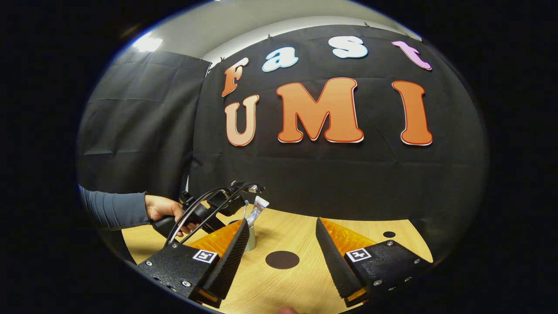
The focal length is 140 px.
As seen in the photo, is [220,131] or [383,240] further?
[220,131]

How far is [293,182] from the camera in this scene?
0.61 metres

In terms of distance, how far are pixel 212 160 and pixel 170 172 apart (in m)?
0.33

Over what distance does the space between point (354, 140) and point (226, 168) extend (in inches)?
29.12

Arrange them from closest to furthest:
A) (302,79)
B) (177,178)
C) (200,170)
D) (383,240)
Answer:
(383,240)
(302,79)
(177,178)
(200,170)

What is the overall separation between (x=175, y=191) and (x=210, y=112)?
2.270 feet

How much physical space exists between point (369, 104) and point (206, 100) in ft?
3.43

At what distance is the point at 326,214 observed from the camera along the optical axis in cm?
54.9

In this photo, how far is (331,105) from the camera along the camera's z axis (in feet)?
1.54

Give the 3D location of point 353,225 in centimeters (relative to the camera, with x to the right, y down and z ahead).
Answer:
(29.6, 29.5, 45.7)

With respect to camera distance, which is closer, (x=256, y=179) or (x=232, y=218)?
(x=232, y=218)

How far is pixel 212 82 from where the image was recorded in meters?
0.85

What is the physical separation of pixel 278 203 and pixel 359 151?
46.0 centimetres

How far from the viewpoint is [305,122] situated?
0.54 m

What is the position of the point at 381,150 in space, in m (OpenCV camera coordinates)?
(0.360, -0.046, 0.404)

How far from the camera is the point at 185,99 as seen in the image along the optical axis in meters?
0.78

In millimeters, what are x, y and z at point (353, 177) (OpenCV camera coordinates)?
(274, 68, 474)

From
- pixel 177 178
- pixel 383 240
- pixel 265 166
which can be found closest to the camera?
pixel 383 240

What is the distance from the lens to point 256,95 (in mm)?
662

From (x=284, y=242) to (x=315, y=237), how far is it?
0.11 m

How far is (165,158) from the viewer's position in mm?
689

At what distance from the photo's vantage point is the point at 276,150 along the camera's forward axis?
634 mm

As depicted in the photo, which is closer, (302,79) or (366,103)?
(366,103)
